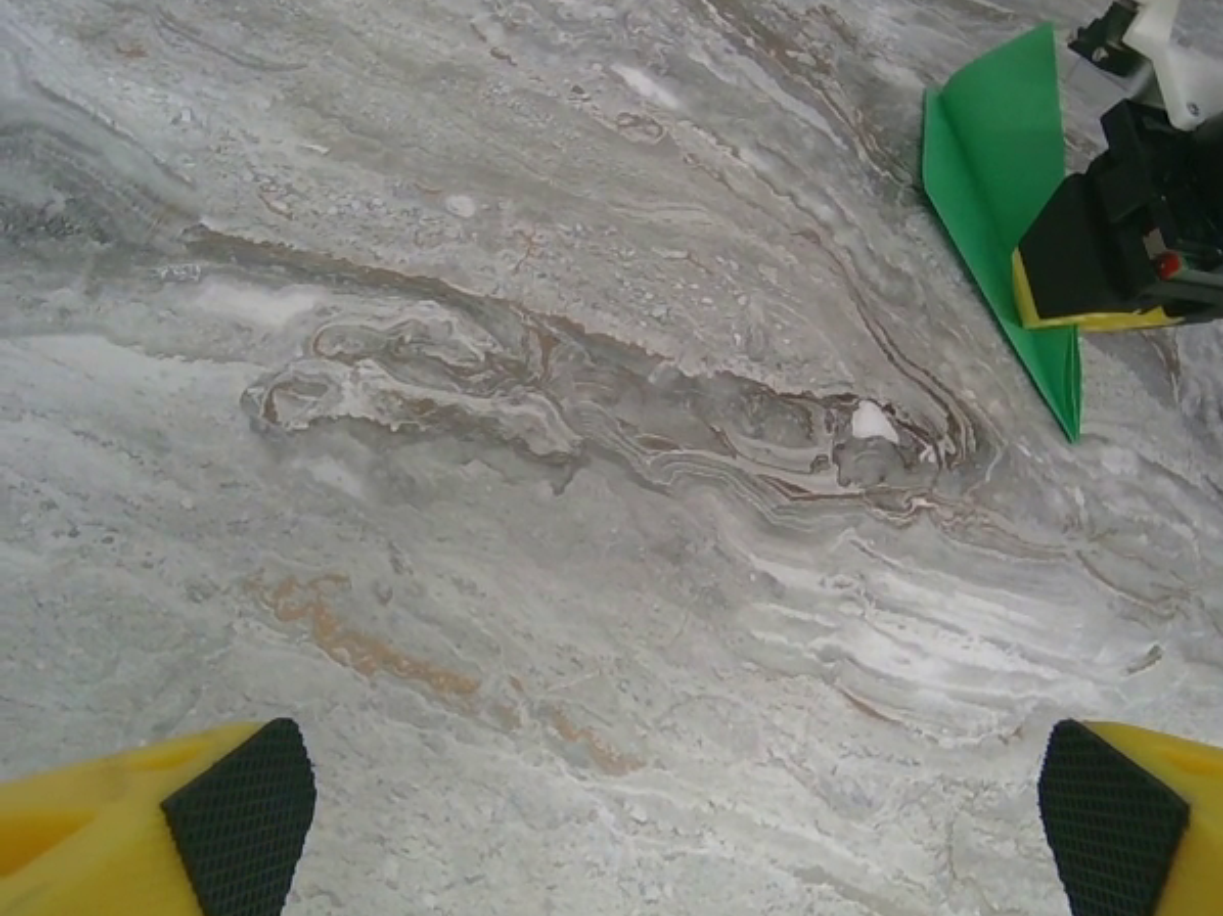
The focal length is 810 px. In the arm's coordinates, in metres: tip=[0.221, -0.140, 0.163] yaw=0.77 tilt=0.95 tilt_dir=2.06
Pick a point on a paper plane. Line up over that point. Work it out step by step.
Paper plane: at (984, 199)
Where the gripper would land: (479, 818)
Offset right in the picture ≈ 0.211 m
Offset up in the picture ≈ 0.278 m
Picture right, in the arm's axes = (cos(yaw), sin(yaw)) = (cos(0.77), sin(0.77)) = (0.718, 0.696)
Picture up, in the arm's axes = (-sin(yaw), cos(yaw)) = (-0.696, 0.718)
Move = offset right * picture right + offset up * picture up = 0.211 * (0.718, 0.696) + 0.278 * (-0.696, 0.718) = (-0.042, 0.346) m
New position = tip + move = (0.221, -0.140) + (-0.042, 0.346) = (0.179, 0.206) m
Length of the move = sqrt((-0.042)^2 + 0.346^2) = 0.349 m
Lined up already (within 0.02 m)? 0.349 >= 0.02, so no
